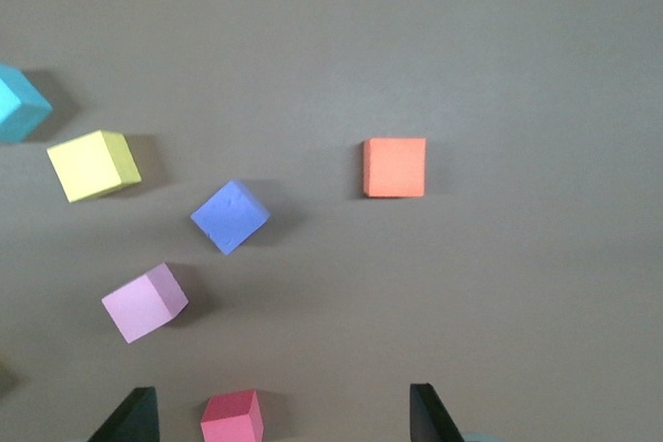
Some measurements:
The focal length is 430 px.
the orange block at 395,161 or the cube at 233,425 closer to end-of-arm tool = the orange block
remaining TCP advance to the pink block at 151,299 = 315 mm
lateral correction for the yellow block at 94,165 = left
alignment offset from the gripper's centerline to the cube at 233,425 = left by 81 mm, down by 208 mm
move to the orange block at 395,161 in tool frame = right by 101 mm, up by 103 mm, forward by 307 mm
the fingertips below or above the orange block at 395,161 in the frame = below
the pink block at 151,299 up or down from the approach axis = down
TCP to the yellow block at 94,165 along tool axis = 312 mm
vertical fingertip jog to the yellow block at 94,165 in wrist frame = up by 99 mm
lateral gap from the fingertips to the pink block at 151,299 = left by 168 mm
